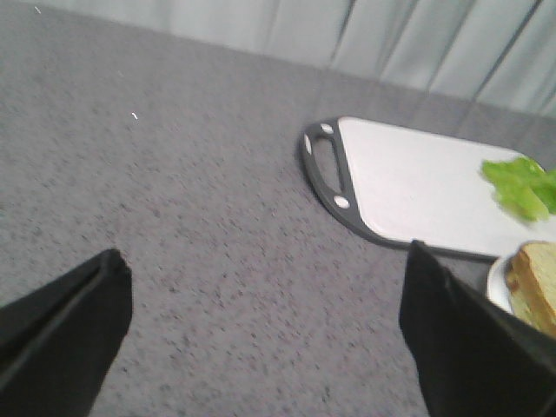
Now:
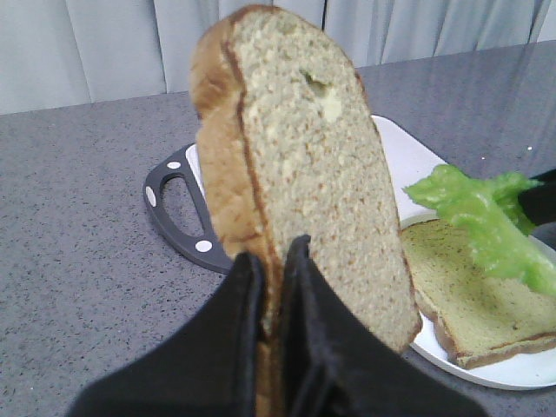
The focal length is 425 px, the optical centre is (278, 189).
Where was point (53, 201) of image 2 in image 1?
[221, 119]
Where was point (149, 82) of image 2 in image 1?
[320, 55]
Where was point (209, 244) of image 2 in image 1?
[347, 203]
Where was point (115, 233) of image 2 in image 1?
[266, 162]
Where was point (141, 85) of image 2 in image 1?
[312, 54]
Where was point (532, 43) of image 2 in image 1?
out of view
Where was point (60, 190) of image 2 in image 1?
[228, 113]
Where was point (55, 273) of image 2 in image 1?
[214, 173]
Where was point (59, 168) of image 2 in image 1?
[230, 95]
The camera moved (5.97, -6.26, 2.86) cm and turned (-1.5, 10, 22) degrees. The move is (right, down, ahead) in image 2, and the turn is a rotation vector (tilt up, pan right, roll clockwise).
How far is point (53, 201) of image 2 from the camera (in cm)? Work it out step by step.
In image 1: (221, 119)
Lens distortion: small
With the camera's turn undone = (221, 119) rotated by (1.5, -10, -22) degrees = (118, 147)
Disparity in x = 118 - 53 = 65 px
Pixels from centre = 118 - 278 = -160 px
Depth = (focal length · move right - pixels from centre · move ahead) / disparity = (425 · 5.97 - (-160) · 2.86) / 65 = (2537.25 - (-457.6)) / 65 = 2994.85 / 65 = 46.1 cm
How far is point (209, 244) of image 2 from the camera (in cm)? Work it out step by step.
In image 1: (347, 203)
Lens distortion: small
With the camera's turn undone = (347, 203) rotated by (1.5, -10, -22) degrees = (272, 179)
Disparity in y = 179 - 244 = -65 px
Pixels from centre = 179 - 189 = -10 px
Depth = (focal length · move down - pixels from centre · move ahead) / disparity = (425 · (-6.26) - (-10) · 2.86) / (-65) = (-2660.5 - (-28.6)) / (-65) = -2631.9 / (-65) = 40.5 cm
